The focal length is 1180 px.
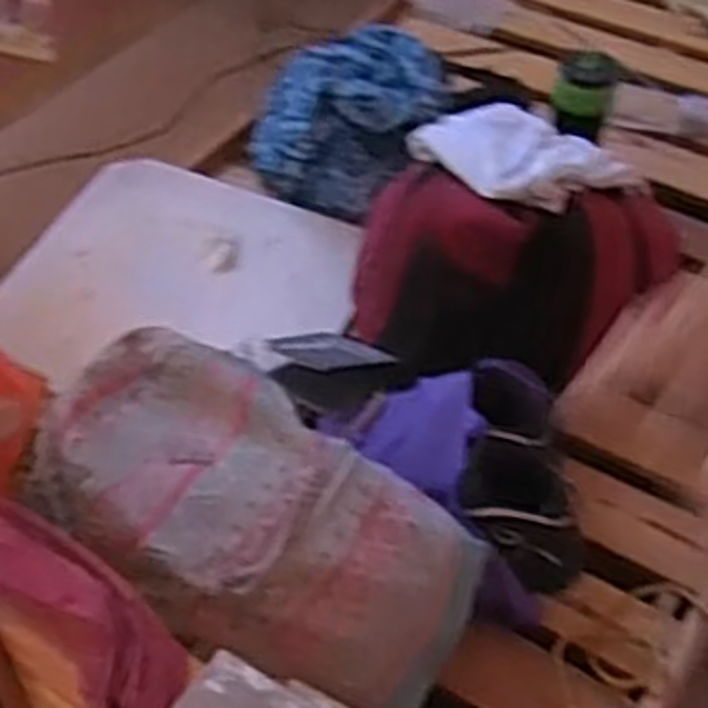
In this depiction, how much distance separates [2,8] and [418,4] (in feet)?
3.397

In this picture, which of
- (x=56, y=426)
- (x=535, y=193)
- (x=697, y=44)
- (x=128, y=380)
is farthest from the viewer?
(x=697, y=44)

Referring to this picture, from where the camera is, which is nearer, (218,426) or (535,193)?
(218,426)

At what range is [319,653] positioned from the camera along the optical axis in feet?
3.421

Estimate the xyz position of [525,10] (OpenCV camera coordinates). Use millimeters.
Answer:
(350, -705, 2396)

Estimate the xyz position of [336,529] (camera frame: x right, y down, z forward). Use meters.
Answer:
(-0.017, 0.158, 1.082)

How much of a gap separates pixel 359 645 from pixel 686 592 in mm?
470

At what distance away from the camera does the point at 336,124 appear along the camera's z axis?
1.802 metres

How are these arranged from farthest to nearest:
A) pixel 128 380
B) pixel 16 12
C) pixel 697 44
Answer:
pixel 697 44, pixel 16 12, pixel 128 380

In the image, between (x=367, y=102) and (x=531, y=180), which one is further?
(x=367, y=102)

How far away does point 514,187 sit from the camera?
1385 mm

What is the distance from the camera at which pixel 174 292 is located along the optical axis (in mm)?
1679

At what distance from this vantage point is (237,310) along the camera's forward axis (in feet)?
5.537

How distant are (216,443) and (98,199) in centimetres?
71.8

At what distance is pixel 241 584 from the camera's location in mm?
1030

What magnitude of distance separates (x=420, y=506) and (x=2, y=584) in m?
0.439

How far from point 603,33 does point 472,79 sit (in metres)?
0.564

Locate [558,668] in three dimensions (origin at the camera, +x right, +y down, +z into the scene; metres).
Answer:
(0.217, 0.335, 1.293)

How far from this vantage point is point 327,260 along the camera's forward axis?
5.783 ft

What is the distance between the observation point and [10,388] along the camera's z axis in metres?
1.249

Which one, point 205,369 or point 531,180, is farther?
point 531,180

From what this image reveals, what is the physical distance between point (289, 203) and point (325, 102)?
16.4 cm

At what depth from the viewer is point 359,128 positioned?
177.6cm
